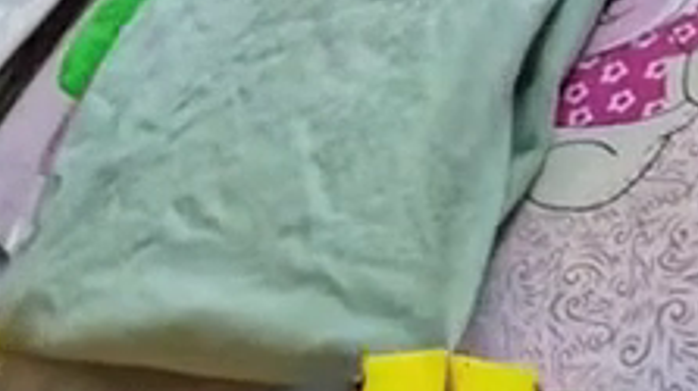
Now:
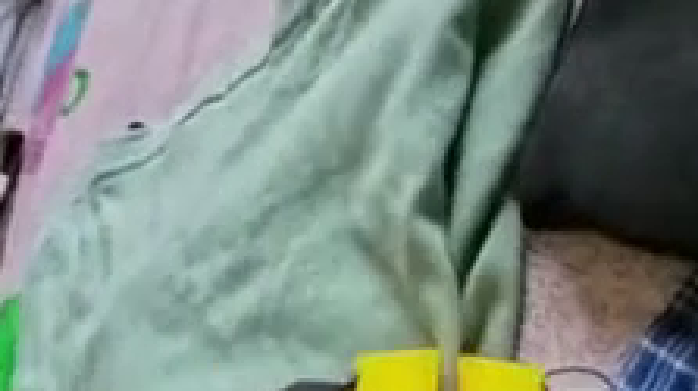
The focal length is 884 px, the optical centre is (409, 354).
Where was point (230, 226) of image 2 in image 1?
out of view
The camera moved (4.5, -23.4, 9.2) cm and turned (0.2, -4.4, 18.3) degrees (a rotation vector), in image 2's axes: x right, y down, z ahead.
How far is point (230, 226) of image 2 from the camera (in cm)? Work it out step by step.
In image 1: out of view, so can't triangulate
Estimated depth: about 31.3 cm
